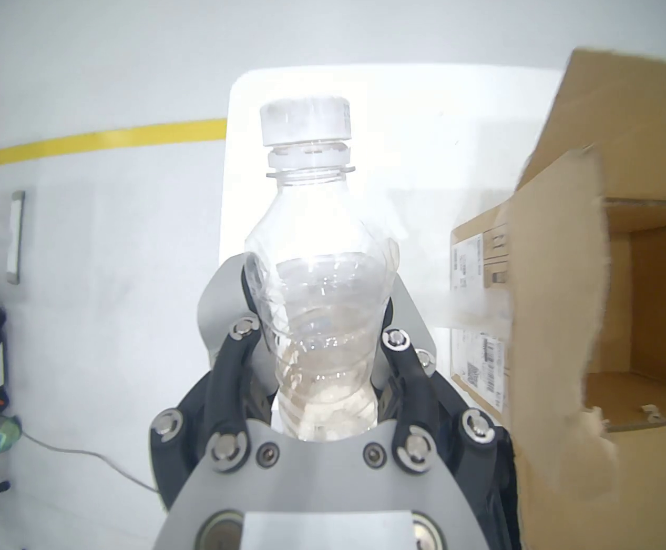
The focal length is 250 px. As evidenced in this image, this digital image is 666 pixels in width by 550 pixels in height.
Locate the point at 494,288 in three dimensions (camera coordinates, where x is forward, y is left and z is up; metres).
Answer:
(0.266, -0.170, -0.014)

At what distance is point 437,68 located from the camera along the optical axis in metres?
0.41

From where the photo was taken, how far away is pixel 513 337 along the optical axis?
9.13 inches

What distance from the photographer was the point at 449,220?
0.41m

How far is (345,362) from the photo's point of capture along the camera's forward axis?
97mm

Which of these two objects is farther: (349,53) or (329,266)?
(349,53)

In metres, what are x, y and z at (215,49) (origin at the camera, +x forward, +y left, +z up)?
(1.082, 0.538, 1.035)

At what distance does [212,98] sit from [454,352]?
1354mm

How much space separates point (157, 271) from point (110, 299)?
0.926ft

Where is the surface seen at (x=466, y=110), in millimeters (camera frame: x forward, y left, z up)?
(407, -219, 269)

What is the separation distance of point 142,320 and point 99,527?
1112mm

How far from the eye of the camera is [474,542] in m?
0.04

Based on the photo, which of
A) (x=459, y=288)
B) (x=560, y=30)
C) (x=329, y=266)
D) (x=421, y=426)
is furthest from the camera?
(x=560, y=30)

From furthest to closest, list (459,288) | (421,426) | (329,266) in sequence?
(459,288) → (329,266) → (421,426)

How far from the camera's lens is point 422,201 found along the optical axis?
1.338ft

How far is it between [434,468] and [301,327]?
55mm

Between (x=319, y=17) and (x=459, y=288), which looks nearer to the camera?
(x=459, y=288)

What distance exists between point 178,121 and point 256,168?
3.326 ft

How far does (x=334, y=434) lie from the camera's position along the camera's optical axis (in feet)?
0.38

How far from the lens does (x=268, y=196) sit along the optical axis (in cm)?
42.3

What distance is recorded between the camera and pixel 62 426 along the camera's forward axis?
3.528 ft

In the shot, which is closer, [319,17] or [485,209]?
[485,209]

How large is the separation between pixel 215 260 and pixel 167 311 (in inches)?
12.43
